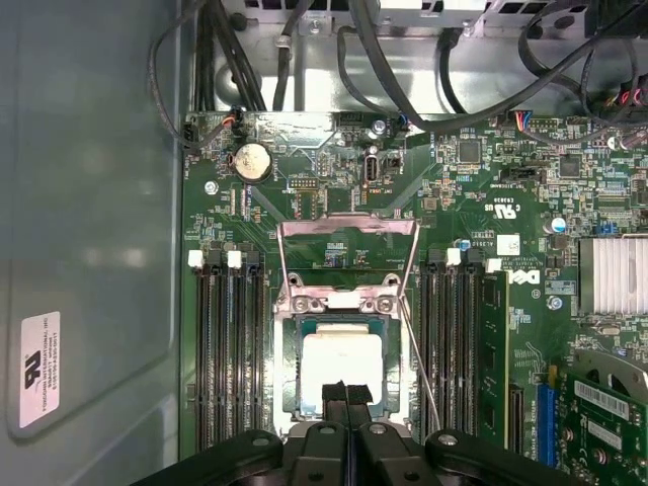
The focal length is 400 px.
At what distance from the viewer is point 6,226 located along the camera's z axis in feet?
0.345

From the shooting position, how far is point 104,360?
0.153 metres

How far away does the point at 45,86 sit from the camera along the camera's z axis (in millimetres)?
119

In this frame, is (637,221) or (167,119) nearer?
(167,119)

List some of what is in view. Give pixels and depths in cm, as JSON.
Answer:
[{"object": "cpu", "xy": [343, 363], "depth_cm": 21.9}]

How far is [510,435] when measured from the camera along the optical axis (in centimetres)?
22.1

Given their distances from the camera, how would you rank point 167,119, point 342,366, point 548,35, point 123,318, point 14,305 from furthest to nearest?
point 548,35 → point 342,366 → point 167,119 → point 123,318 → point 14,305

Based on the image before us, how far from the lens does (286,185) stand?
22.9cm

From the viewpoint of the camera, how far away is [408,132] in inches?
9.05

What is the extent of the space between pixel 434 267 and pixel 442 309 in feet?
0.084

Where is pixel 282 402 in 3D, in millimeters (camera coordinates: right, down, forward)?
(-23, 87, 224)

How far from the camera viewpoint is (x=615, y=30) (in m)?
0.181

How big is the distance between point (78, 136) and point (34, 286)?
5.4 centimetres

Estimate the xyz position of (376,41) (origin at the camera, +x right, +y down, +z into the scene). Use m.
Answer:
(0.022, -0.086, 0.166)

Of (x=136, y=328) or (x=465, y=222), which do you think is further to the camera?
(x=465, y=222)

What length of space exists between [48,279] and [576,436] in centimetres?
23.9

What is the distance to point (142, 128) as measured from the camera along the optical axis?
0.601ft

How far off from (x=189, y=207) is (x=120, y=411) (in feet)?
0.366
